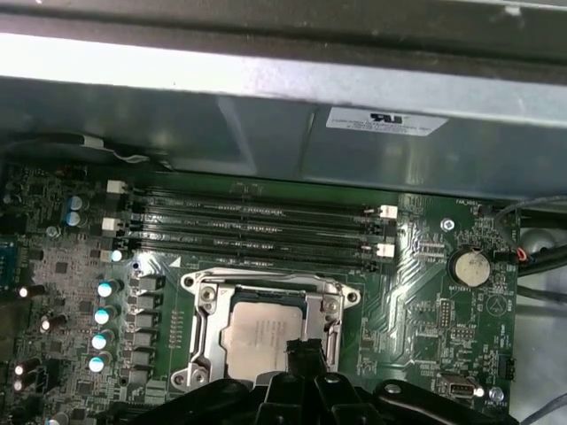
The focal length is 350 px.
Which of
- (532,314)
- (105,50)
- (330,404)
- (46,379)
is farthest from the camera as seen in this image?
(532,314)

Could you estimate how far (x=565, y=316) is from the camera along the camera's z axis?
21.7cm

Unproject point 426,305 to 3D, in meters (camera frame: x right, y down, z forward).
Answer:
(0.084, 0.051, 0.202)

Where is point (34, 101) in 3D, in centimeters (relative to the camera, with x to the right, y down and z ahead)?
(-8.2, -3.8, 11.6)

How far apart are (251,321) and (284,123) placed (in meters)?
0.125

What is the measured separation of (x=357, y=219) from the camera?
201mm

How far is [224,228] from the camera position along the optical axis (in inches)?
7.89

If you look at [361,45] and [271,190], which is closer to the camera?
[361,45]

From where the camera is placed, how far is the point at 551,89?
0.184 feet

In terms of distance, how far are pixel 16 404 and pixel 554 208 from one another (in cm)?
33.7

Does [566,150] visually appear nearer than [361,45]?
No

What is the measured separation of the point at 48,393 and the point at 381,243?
20.7cm

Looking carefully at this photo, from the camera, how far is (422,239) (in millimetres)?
204

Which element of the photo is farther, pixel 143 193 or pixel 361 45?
pixel 143 193

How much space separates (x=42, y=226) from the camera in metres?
0.203

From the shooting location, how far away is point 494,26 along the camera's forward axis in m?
0.055

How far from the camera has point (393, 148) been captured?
12.0cm

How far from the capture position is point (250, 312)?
19.3 cm

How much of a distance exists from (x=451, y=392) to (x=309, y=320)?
0.085m

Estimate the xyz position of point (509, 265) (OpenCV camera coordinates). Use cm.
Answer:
(13.4, 2.9, 20.4)

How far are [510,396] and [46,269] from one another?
0.278 meters

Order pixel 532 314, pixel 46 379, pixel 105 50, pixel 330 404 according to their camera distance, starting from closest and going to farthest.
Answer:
pixel 105 50 → pixel 330 404 → pixel 46 379 → pixel 532 314

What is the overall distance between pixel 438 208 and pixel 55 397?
24.6cm
